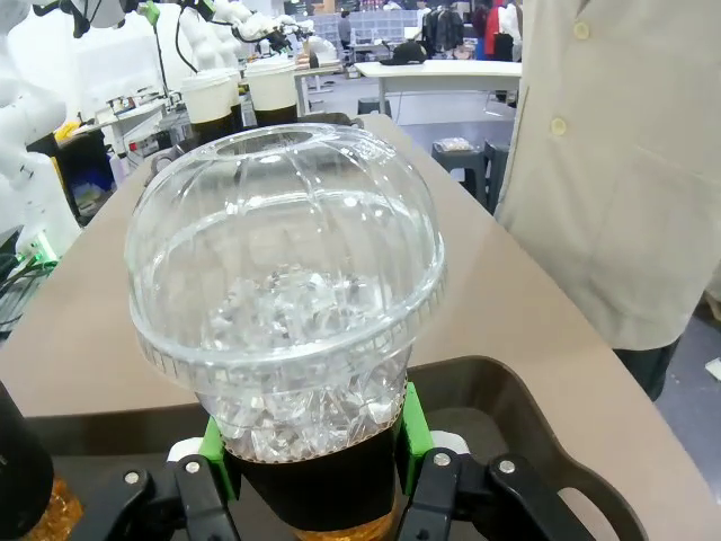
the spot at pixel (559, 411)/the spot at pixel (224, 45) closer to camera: the spot at pixel (559, 411)
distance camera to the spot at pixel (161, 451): 0.232m
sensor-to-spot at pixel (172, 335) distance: 0.082m
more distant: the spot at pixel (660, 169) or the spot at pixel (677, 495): the spot at pixel (660, 169)
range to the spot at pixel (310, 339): 0.082m
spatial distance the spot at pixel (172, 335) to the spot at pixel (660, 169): 0.405m
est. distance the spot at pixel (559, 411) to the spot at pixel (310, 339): 0.225m
